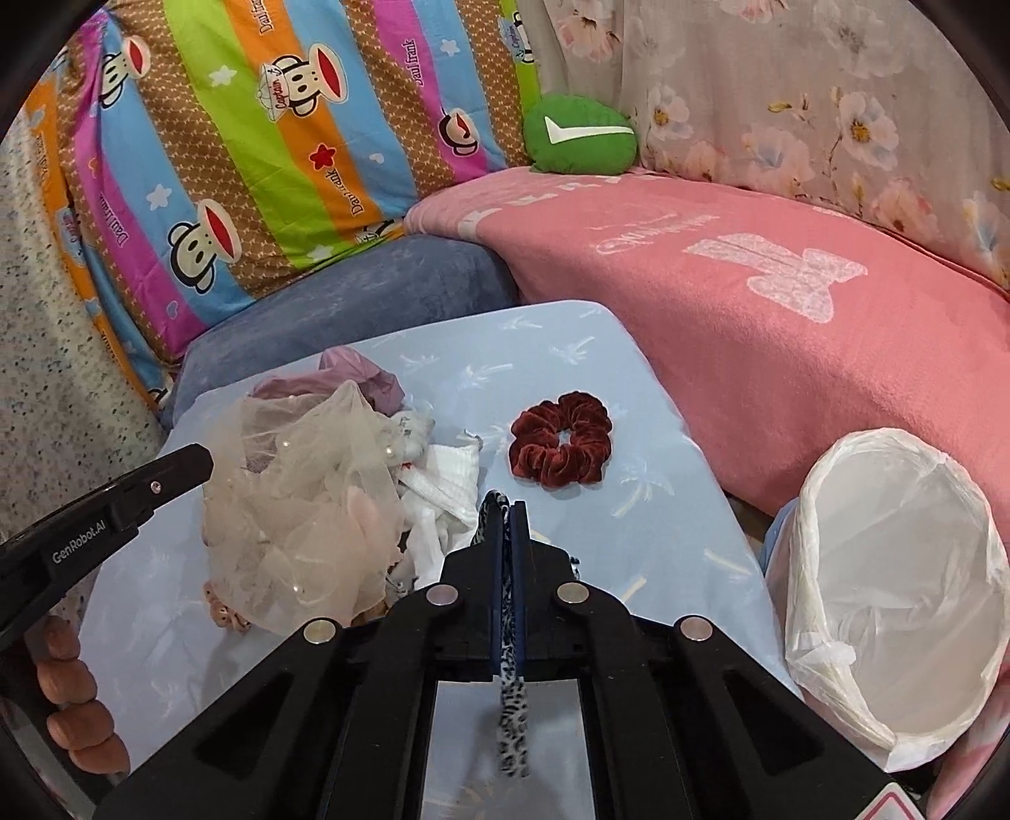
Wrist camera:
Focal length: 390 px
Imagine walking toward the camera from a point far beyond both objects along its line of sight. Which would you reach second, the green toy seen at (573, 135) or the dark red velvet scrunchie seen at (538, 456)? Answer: the dark red velvet scrunchie
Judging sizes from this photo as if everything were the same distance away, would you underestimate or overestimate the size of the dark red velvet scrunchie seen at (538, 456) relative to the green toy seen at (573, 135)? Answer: overestimate
